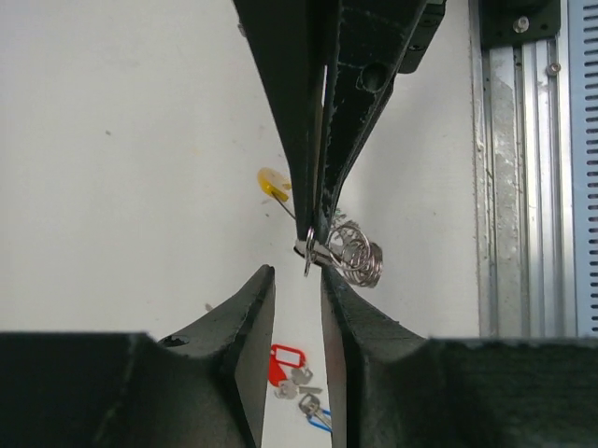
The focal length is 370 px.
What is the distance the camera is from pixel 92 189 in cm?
51.6

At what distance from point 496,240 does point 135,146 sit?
45.9cm

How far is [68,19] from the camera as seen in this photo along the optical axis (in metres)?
0.520

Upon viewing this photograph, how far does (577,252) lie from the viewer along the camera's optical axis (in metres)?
0.359

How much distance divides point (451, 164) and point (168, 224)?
13.92 inches

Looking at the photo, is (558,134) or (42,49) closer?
(558,134)

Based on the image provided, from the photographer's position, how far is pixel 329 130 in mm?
119

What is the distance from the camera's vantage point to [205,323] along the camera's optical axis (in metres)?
0.087

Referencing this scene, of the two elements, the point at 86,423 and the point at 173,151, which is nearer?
the point at 86,423

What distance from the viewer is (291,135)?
0.123 m

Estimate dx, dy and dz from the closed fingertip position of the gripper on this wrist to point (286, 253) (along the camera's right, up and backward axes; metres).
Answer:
(-0.016, -0.013, -0.290)

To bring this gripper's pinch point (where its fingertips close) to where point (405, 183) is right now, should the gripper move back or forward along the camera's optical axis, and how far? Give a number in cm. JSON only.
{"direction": "forward", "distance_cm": 25.1}

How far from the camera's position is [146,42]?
486 millimetres

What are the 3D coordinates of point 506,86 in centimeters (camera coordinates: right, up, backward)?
(21.4, 14.6, -37.3)

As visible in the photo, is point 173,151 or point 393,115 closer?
point 393,115

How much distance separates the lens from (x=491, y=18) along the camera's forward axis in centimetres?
36.9

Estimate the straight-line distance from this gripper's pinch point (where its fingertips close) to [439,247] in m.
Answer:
0.286

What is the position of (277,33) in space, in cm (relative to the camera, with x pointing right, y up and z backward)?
(-0.6, 5.2, -9.7)

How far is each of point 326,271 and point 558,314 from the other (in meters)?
0.350

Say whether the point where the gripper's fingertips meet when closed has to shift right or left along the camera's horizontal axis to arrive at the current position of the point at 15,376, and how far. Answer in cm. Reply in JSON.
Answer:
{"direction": "left", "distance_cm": 2.5}

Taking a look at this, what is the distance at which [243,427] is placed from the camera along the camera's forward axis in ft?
0.247

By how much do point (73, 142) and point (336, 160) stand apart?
531mm

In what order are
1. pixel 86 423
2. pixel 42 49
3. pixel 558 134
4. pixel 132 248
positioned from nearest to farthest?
pixel 86 423
pixel 558 134
pixel 132 248
pixel 42 49

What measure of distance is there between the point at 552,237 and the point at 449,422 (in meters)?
0.411

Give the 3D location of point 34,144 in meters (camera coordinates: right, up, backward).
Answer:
(-0.399, 0.126, -0.544)

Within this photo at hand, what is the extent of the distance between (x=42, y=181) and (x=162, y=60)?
26.1cm

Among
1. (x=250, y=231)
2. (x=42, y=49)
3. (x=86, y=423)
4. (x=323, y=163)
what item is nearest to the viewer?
(x=86, y=423)
